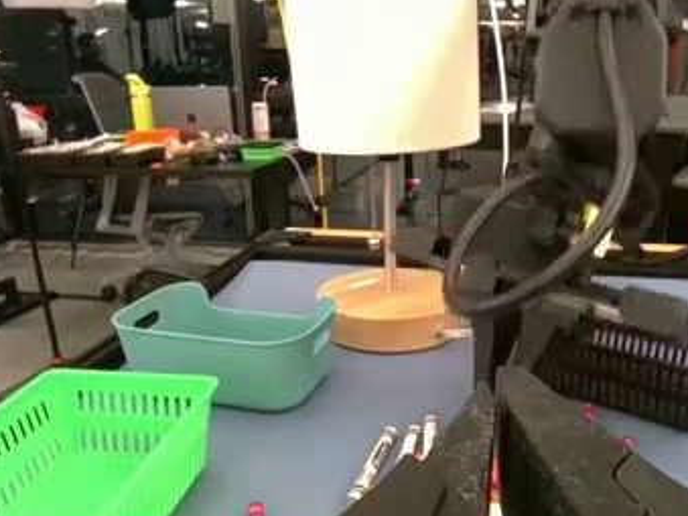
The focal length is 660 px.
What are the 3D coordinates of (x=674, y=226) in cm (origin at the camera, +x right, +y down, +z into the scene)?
(55.5, -5.4, 105.0)

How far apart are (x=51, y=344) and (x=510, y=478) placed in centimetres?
286.2

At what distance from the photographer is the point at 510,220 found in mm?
331

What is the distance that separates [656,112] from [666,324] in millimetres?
105

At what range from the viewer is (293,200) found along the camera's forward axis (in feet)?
9.637

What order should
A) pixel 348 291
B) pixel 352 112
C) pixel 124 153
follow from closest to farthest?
1. pixel 352 112
2. pixel 348 291
3. pixel 124 153

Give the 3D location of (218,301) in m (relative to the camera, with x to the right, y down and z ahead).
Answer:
(-0.126, 0.045, 0.689)

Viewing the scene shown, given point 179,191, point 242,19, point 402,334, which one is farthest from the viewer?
point 179,191

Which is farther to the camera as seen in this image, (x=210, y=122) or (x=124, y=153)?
(x=210, y=122)

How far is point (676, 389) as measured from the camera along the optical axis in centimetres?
40.5

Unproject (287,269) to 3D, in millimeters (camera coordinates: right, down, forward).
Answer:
(-64, 14, 781)

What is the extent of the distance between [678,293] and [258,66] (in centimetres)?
292.8

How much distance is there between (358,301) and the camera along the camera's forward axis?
59.0 centimetres

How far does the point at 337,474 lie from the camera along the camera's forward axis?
39.9cm

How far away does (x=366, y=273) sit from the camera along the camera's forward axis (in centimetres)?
66.2

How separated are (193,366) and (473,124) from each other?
28.8 centimetres

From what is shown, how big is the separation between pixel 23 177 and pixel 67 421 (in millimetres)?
2221

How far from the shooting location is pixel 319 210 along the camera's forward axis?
2.864m

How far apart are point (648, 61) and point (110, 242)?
148.32 inches

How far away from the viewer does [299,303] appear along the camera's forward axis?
673mm

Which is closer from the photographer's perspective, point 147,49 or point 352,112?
point 352,112

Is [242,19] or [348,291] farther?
[242,19]

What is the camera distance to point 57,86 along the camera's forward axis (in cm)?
281.4
